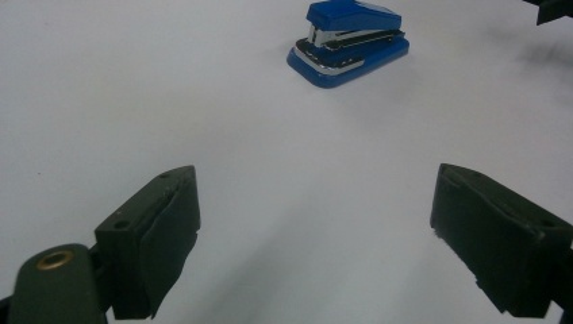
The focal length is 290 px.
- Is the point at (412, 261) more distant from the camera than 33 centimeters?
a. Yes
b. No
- b
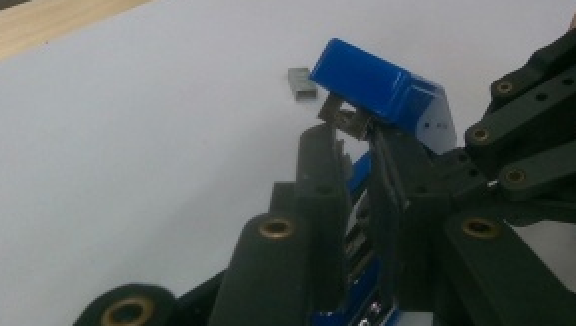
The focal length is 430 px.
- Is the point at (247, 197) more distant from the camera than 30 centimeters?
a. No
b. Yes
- a
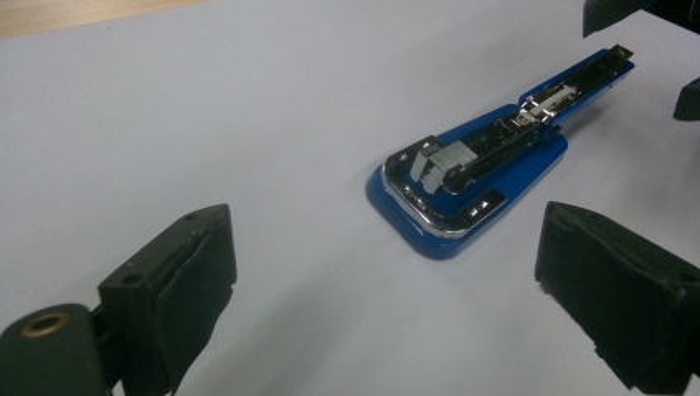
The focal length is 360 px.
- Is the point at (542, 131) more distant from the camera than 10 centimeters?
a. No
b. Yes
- b
